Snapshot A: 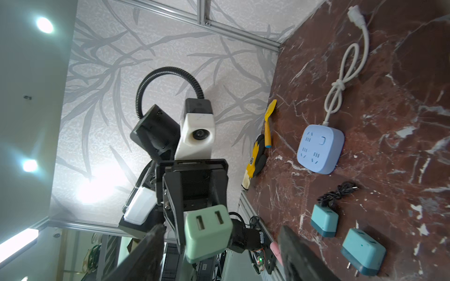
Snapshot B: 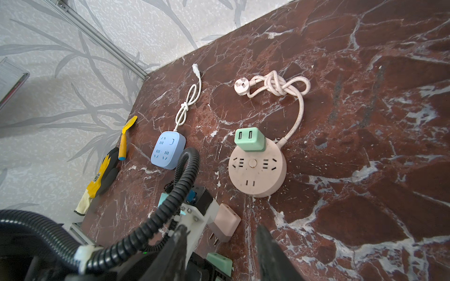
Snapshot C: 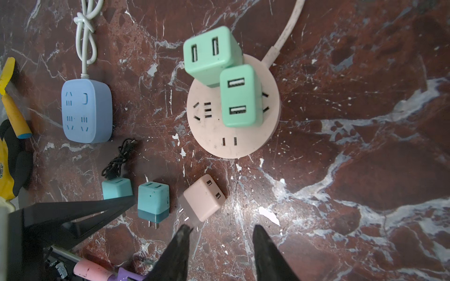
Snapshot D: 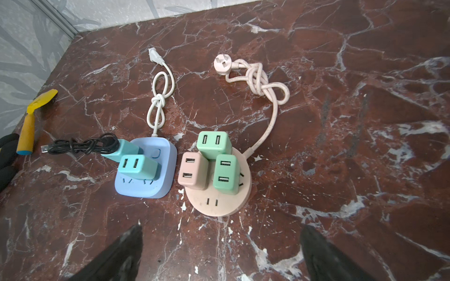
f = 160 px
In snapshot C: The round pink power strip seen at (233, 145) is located 0.09 meters from the end effector's fingertips.
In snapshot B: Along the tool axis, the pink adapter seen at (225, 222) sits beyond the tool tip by 0.12 meters.
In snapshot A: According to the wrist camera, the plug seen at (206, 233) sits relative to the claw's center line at 0.04 meters down.
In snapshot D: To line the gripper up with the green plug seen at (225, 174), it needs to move 0.01 meters right.
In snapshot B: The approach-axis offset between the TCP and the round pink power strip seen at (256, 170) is 0.16 meters.
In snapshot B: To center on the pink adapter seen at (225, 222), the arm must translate right.
